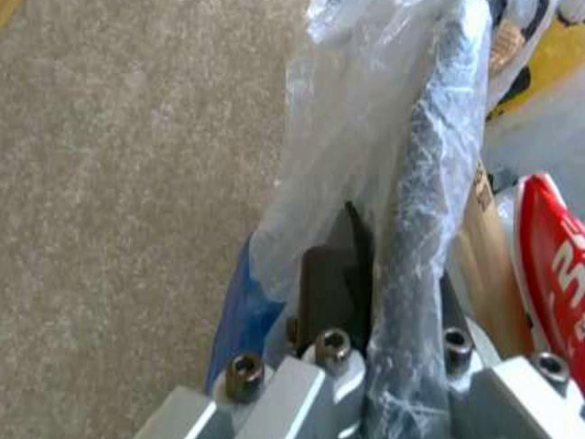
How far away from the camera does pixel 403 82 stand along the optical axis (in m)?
0.116

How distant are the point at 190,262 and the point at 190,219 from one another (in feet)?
0.092

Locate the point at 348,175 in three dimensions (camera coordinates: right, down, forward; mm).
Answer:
(17, -10, 131)

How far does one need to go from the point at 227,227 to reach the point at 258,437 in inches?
11.78

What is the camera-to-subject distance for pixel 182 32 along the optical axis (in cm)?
42.0

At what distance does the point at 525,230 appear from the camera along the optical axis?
134 millimetres

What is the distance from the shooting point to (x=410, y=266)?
92 millimetres

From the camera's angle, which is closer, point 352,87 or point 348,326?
point 348,326

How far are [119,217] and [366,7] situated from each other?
0.279 meters

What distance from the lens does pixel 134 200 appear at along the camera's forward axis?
1.193 feet

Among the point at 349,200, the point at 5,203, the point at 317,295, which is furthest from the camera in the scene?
the point at 5,203

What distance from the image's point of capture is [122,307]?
33.7 cm

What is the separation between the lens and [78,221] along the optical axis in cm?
35.1

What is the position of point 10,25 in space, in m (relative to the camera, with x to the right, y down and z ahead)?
(-0.237, -0.122, 0.393)

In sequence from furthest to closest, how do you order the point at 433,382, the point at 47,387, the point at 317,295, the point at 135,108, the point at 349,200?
the point at 135,108, the point at 47,387, the point at 349,200, the point at 317,295, the point at 433,382

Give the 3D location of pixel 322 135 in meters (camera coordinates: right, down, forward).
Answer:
(0.010, -0.020, 0.140)

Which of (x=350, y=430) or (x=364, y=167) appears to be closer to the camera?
(x=350, y=430)

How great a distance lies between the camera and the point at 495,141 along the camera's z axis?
173 mm

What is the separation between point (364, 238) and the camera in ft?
0.395

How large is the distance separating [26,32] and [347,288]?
394 mm

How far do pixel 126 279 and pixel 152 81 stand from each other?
137mm

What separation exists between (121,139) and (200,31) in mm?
110

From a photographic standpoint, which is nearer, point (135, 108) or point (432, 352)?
point (432, 352)
